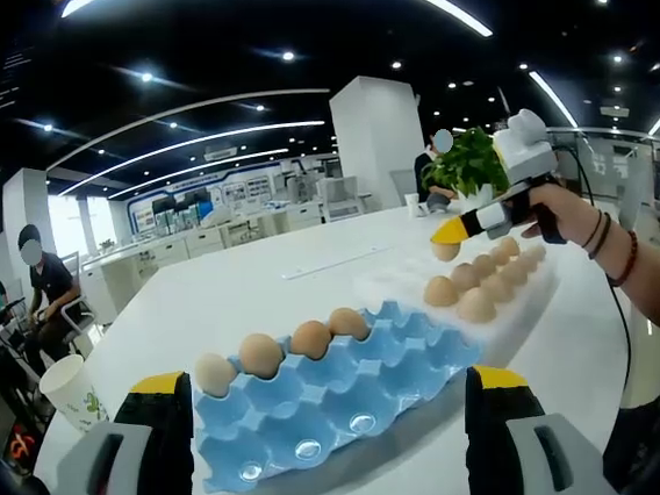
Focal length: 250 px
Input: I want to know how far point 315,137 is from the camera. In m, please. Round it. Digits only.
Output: 5.8
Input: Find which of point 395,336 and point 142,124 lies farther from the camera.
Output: point 142,124
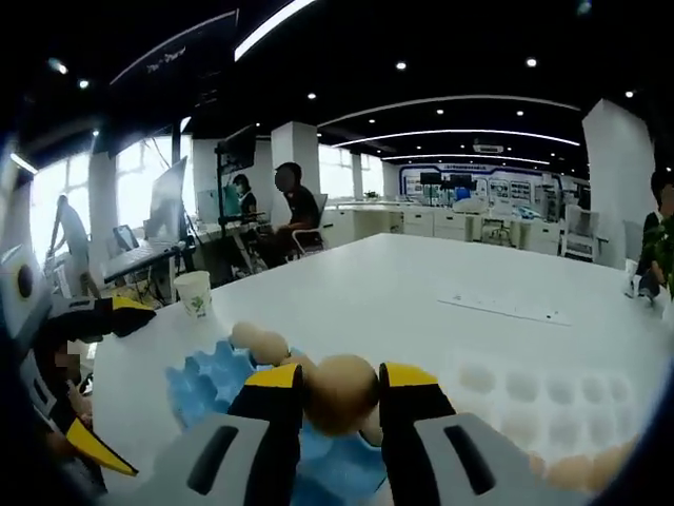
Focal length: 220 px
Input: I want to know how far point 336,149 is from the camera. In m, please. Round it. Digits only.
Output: 5.7
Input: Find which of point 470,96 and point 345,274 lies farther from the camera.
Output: point 470,96
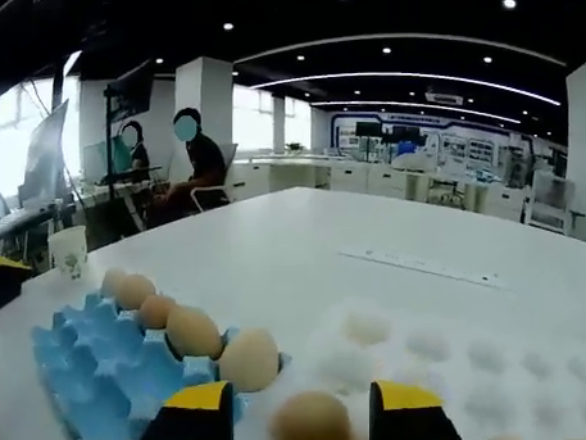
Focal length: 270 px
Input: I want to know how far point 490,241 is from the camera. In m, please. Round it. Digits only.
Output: 0.5
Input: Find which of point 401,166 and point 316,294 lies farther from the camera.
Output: point 401,166
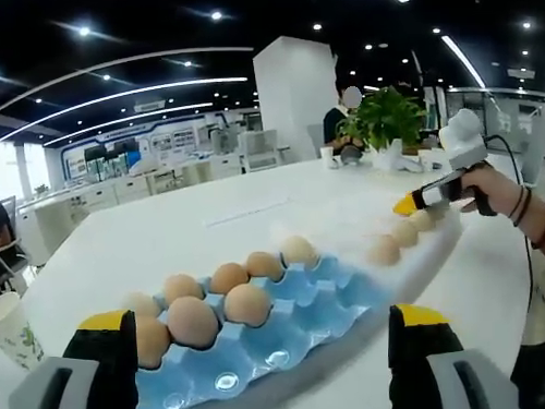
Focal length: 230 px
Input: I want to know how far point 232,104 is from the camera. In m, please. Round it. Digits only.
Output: 5.8
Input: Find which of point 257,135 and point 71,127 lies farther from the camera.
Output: point 71,127
